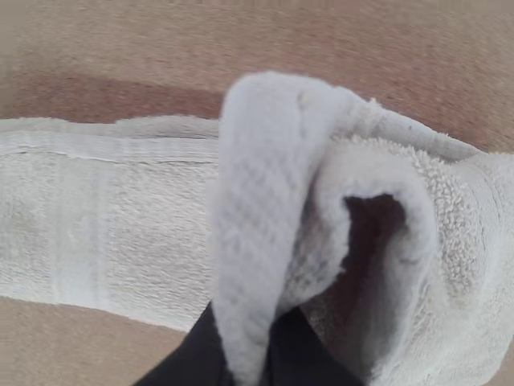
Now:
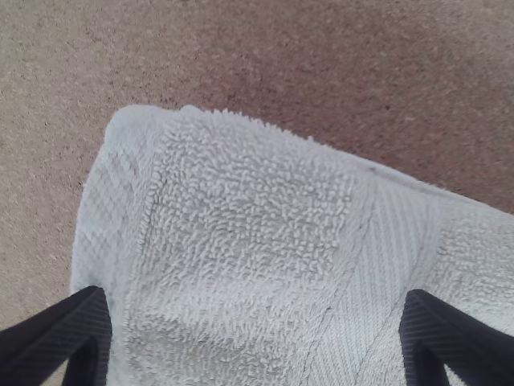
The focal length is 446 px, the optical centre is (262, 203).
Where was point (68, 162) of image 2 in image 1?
out of view
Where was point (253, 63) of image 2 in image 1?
out of view
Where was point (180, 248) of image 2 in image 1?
out of view
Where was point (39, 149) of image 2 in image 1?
out of view
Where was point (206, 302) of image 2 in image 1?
out of view
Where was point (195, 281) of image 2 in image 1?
out of view
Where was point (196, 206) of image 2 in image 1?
out of view
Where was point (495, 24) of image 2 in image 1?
out of view
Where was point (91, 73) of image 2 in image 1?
out of view
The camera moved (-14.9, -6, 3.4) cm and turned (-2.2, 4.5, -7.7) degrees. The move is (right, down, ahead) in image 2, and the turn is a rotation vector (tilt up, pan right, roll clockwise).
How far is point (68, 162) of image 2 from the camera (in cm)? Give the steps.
In image 1: out of view, so can't triangulate
Depth by eye: about 13.5 cm
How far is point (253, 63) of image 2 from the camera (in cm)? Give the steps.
In image 1: out of view, so can't triangulate
Depth by eye: about 13.9 cm
